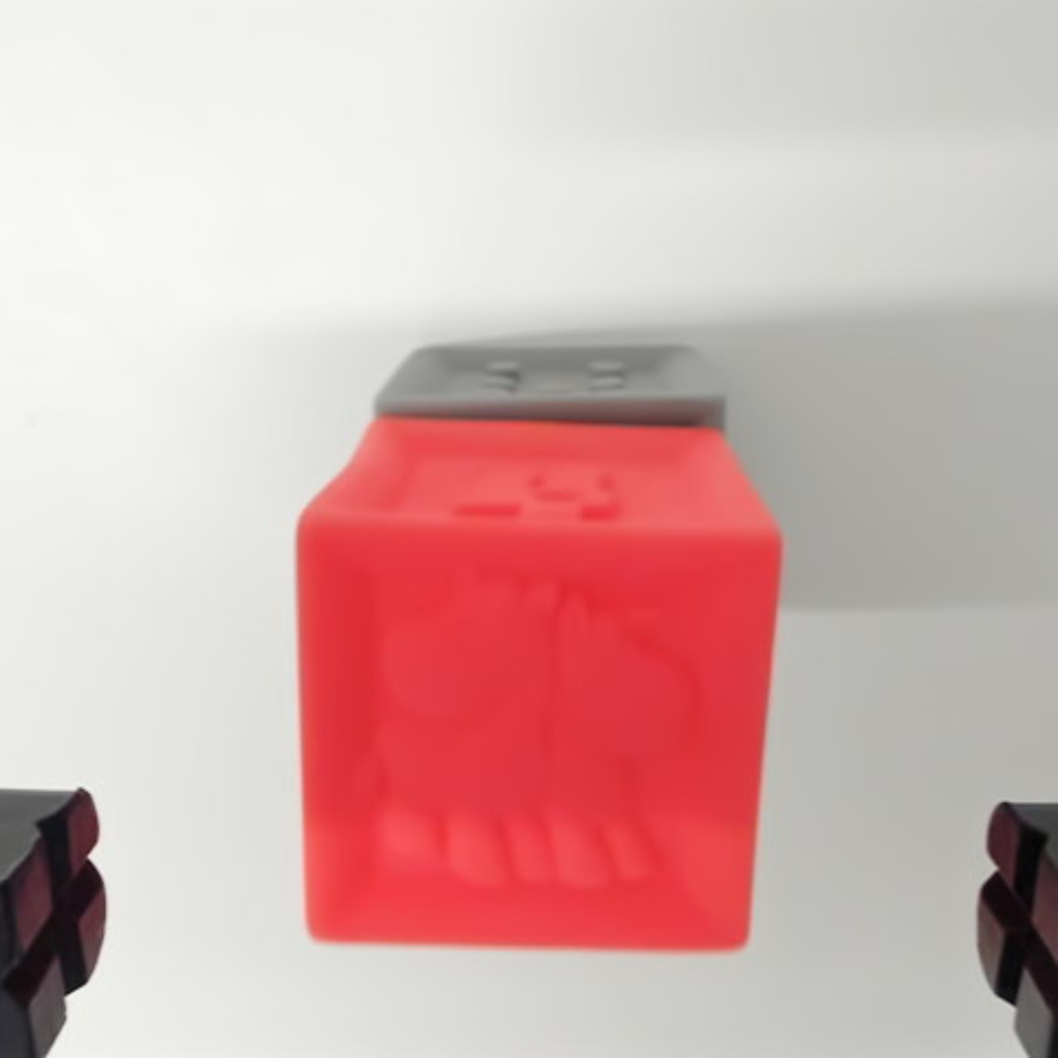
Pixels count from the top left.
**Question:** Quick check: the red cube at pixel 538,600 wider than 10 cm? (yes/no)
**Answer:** No.

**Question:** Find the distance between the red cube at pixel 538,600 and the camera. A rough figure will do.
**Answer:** 12 cm.

